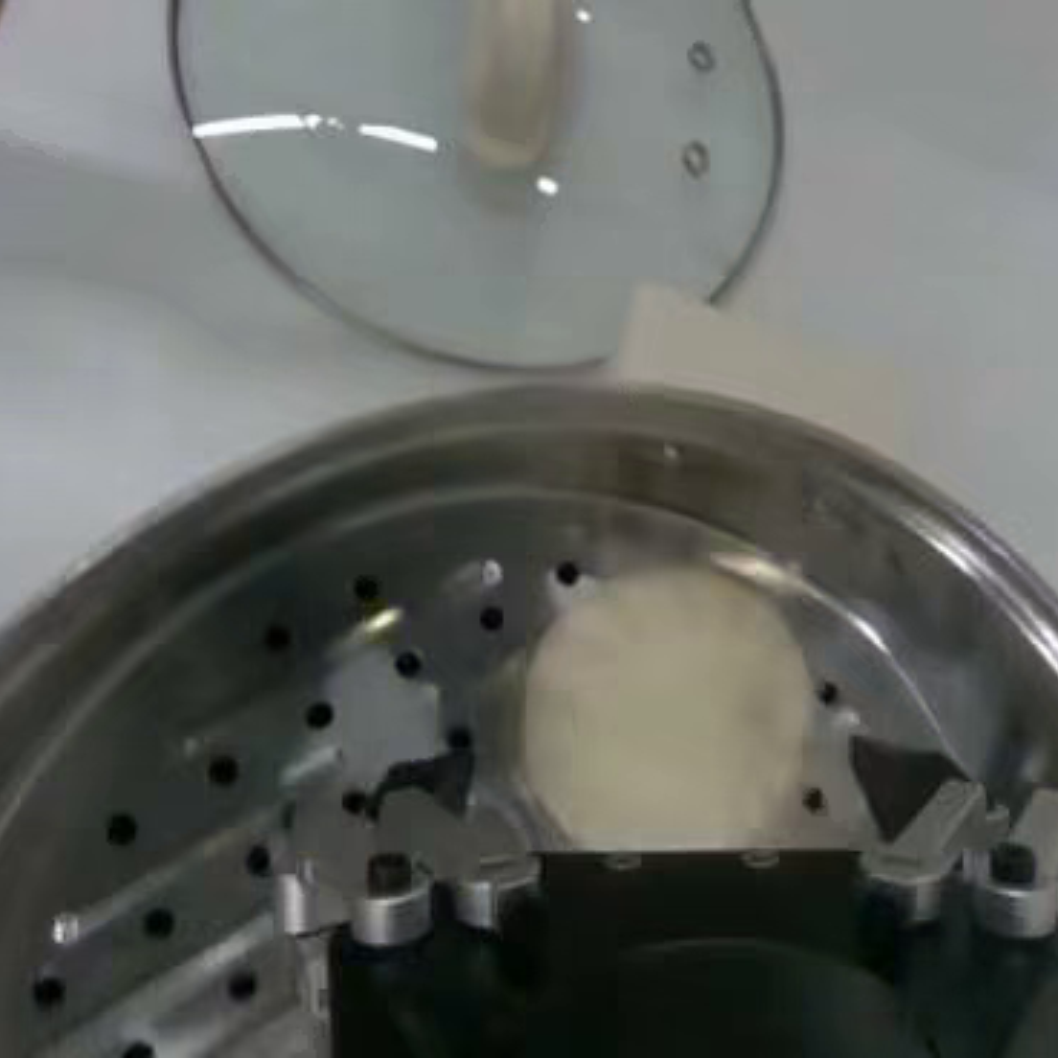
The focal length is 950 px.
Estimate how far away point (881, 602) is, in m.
0.251
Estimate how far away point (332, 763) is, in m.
0.237
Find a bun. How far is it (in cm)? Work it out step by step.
Position in the image: (668, 705)
Edge pixels: (521, 708), (817, 708)
Size in the image = 817 - 521 = 296 px
Physical size ≈ 8.2 cm
Distance from the camera = focal length · physical size / size in the image = 950 · 8.2 / 296 = 26.3 cm
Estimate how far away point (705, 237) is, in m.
0.464
